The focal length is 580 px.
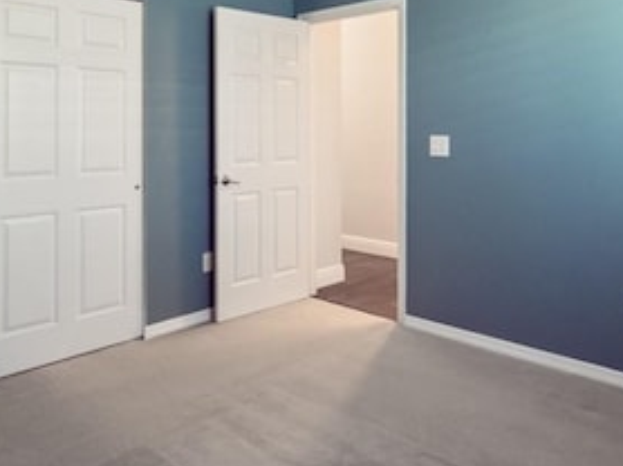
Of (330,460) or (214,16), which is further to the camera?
(214,16)

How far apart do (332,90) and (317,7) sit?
79 centimetres

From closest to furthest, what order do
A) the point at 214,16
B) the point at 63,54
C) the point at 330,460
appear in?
the point at 330,460 → the point at 63,54 → the point at 214,16

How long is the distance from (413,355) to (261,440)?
114 centimetres

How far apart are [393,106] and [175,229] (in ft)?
10.2

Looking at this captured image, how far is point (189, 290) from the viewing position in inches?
144

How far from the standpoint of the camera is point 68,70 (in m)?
2.90

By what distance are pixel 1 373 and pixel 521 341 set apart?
2612 mm

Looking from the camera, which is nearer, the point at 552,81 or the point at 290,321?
the point at 552,81

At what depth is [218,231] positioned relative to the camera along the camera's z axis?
364cm

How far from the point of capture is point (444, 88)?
10.8 ft

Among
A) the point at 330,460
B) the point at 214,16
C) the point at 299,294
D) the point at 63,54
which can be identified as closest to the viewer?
the point at 330,460

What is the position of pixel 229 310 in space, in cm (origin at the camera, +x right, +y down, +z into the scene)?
(-52, 44, 377)

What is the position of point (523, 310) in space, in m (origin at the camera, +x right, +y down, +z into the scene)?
(1.11, 0.37, 3.22)

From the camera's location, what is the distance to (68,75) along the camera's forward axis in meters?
2.90

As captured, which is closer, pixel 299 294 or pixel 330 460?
pixel 330 460

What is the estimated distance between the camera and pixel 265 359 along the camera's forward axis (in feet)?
10.5

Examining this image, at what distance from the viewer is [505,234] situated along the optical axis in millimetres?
3215

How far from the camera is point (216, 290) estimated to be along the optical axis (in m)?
3.71

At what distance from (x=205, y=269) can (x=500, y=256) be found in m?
1.75

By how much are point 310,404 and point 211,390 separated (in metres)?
0.46

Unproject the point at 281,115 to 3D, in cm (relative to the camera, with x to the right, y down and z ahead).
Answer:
(-21, -82, 386)

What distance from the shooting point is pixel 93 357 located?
320cm
